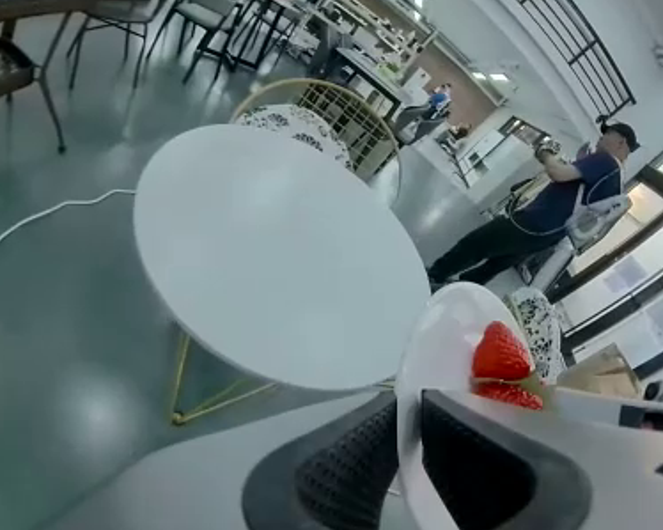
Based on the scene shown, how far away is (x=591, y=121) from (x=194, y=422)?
6014 millimetres

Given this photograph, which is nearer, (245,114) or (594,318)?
(245,114)

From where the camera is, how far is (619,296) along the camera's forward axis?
2000 mm

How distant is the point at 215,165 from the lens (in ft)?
1.258

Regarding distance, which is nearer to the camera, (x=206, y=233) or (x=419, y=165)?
(x=206, y=233)

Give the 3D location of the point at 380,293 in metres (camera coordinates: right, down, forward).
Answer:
(0.076, 0.046, 0.419)

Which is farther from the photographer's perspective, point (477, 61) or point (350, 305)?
point (477, 61)

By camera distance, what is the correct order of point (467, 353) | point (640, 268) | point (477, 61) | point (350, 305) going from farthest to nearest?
point (477, 61) → point (640, 268) → point (350, 305) → point (467, 353)

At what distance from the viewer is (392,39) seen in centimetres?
329.9

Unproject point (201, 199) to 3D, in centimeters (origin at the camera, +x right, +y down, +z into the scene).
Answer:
(-16.7, -8.1, 33.6)

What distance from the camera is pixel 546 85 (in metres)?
2.883

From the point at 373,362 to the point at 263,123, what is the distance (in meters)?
0.732

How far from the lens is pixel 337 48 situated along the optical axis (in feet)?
5.245

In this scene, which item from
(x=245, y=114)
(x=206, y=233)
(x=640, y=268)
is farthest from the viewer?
(x=640, y=268)

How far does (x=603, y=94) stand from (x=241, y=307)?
581.5 cm

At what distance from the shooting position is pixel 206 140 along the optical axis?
0.400 meters

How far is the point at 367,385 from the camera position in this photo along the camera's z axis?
29.7 centimetres

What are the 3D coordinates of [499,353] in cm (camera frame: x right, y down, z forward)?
(9.2, 5.2, 12.6)

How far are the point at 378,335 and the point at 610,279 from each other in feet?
12.557

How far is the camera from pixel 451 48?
3686 millimetres

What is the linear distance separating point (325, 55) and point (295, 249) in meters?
1.878

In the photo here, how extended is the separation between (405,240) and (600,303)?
3.534m

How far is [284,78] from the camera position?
270.3cm
